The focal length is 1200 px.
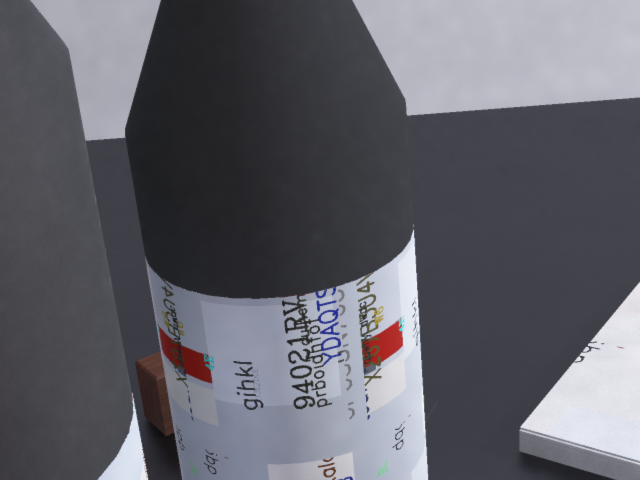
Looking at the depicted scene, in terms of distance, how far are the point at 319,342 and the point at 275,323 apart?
0.013 meters

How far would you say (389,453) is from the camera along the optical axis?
0.338 m

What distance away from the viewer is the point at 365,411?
0.326m

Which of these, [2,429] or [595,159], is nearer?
[2,429]

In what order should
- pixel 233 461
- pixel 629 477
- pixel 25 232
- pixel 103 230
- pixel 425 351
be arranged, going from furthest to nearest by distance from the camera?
pixel 103 230
pixel 425 351
pixel 629 477
pixel 233 461
pixel 25 232

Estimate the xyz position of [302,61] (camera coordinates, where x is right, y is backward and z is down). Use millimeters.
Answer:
(-4, -290, -43)

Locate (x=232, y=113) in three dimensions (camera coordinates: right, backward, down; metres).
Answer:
(-0.021, -0.289, -0.031)

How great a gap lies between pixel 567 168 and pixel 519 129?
75 mm

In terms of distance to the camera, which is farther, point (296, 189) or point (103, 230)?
point (103, 230)

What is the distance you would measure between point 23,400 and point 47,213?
0.034 m

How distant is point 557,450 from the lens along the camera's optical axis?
47.3 cm

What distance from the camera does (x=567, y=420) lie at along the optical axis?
0.482m

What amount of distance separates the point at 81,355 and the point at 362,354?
0.111m

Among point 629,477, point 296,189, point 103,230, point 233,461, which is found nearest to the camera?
point 296,189

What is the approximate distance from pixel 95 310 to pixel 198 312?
0.085m

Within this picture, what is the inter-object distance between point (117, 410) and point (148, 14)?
648mm

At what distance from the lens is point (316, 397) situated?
0.318 m

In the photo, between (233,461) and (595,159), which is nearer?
(233,461)

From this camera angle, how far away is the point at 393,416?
1.099 ft

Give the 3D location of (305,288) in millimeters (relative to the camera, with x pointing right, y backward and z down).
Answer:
(-4, -304, 12)

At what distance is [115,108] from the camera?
2.899 feet

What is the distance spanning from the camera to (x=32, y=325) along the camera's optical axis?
0.689ft

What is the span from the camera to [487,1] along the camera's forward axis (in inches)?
33.31
